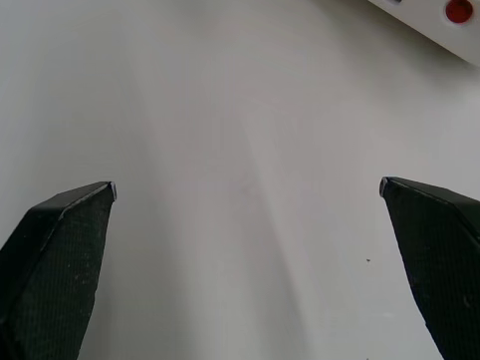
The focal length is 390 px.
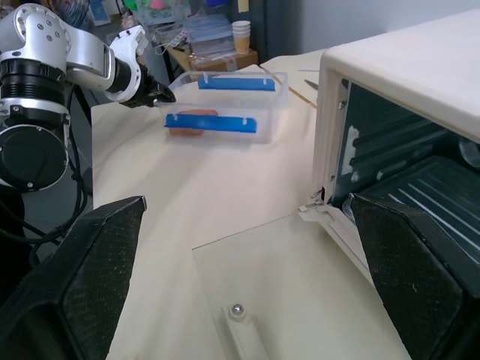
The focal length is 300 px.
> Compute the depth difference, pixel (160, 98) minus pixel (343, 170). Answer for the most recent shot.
18.7 cm
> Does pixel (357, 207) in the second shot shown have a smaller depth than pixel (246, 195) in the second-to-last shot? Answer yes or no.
yes
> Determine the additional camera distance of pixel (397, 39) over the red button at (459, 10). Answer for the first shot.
4.7 cm
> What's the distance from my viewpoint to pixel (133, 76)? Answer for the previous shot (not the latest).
21.8 cm
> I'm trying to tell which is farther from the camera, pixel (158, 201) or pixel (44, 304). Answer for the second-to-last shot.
pixel (158, 201)
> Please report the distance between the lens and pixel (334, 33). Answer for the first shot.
22.8 cm
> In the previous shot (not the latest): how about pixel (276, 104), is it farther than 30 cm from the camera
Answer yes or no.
no
